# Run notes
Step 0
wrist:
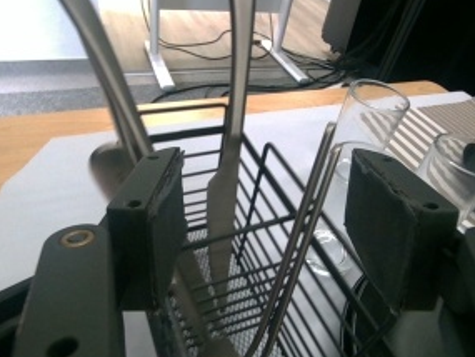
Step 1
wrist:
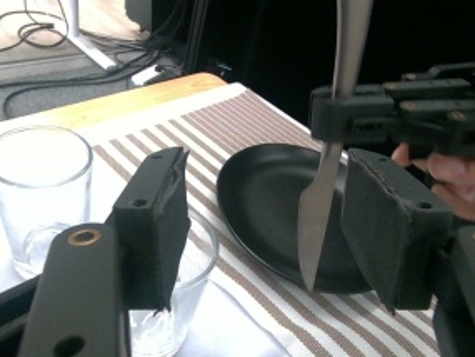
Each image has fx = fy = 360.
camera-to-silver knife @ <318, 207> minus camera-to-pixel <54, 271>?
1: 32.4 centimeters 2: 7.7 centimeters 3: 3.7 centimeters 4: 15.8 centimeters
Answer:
4
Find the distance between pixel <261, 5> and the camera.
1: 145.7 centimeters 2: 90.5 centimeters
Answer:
1
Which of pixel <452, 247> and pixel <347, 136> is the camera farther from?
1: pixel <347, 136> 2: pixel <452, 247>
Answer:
1
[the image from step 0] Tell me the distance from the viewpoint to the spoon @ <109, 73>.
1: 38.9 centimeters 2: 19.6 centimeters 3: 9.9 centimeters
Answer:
2
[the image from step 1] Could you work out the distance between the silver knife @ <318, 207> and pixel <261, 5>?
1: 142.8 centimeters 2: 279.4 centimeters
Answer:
1
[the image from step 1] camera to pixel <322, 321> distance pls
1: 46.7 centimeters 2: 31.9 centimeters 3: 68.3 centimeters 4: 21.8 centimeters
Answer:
2
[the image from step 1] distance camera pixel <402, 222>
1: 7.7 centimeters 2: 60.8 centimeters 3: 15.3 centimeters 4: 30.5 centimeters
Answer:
1
